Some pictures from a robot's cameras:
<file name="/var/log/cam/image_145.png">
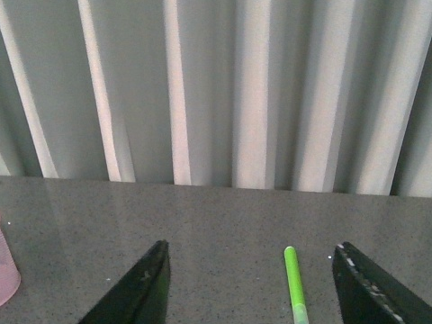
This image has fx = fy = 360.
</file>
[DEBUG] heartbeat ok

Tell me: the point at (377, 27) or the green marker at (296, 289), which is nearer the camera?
Looks like the green marker at (296, 289).
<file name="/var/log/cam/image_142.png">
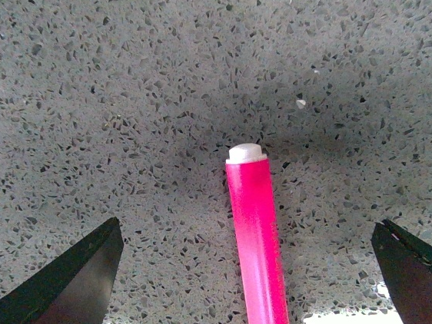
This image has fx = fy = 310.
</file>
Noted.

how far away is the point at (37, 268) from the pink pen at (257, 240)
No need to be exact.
approx 0.09 m
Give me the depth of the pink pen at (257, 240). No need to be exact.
I'd estimate 0.11 m.
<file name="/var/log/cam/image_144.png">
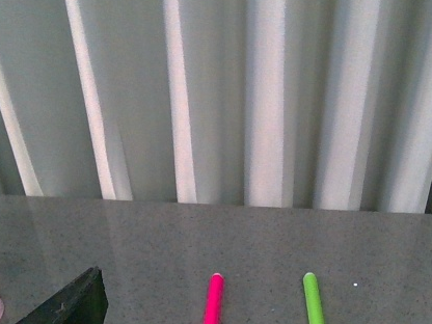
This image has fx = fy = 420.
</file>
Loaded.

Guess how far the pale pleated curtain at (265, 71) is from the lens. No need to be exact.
About 0.55 m from the camera.
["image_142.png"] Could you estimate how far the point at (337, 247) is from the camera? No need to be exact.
About 0.12 m.
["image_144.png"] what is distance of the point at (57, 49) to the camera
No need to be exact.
Approximately 0.61 m.
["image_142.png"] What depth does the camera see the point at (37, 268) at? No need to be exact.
It's roughly 0.13 m from the lens.
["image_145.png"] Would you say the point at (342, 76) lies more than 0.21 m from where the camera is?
yes
